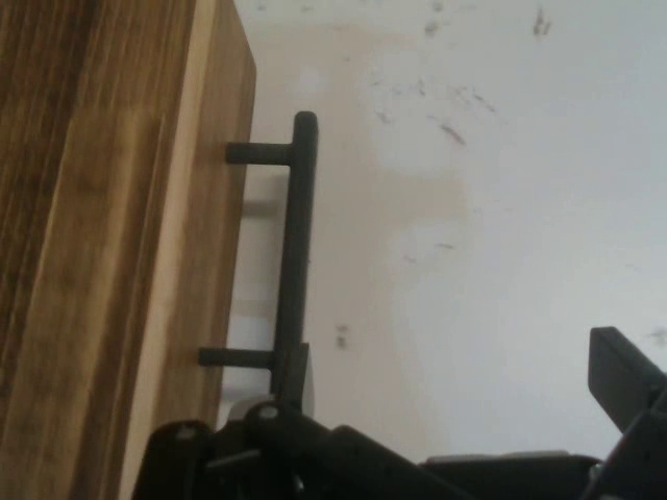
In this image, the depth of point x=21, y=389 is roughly 282 millimetres.
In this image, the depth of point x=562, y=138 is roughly 449 millimetres.
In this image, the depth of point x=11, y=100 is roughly 333 millimetres.
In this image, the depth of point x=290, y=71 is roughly 486 millimetres.
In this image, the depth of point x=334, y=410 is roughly 399 millimetres.
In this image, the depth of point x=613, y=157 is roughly 441 millimetres.
